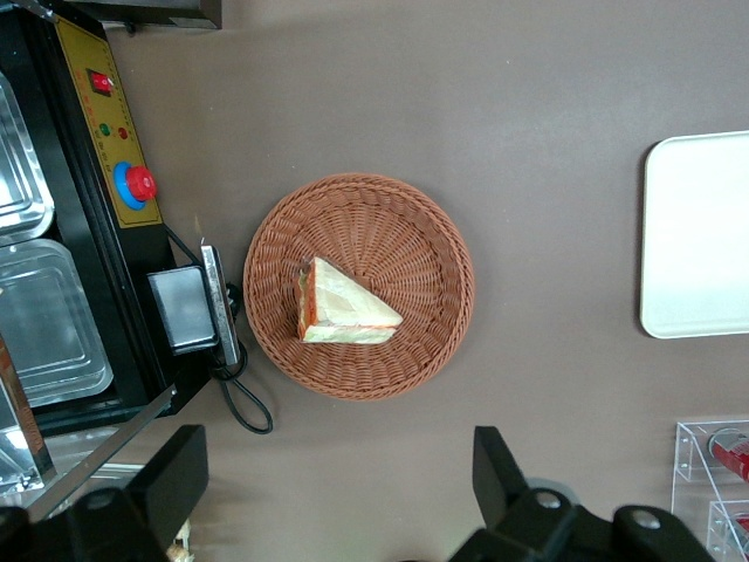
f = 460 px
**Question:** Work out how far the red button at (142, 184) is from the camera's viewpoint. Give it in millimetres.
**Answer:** 537 millimetres or so.

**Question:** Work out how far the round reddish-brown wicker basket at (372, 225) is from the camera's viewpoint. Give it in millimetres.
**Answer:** 592 millimetres or so.

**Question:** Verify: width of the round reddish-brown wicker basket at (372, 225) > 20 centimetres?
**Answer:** yes

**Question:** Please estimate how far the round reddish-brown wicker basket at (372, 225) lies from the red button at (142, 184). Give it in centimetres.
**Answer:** They're about 28.2 centimetres apart.

